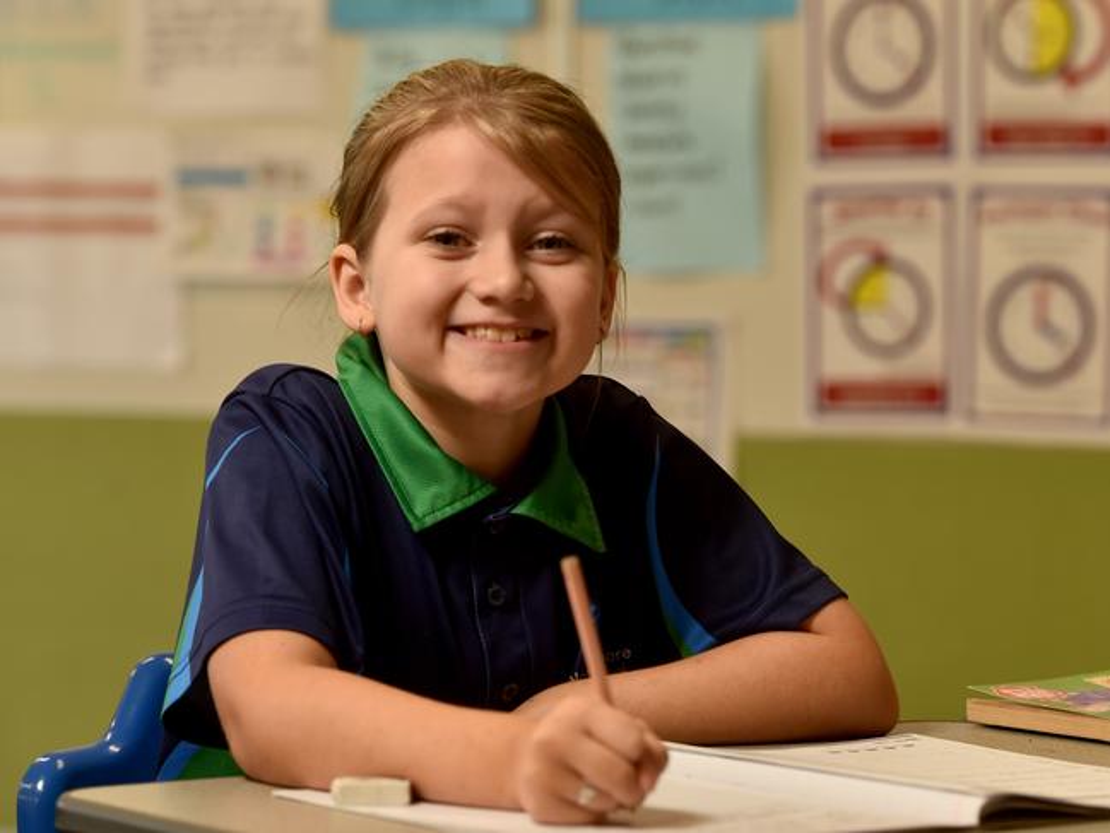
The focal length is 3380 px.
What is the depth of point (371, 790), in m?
1.91
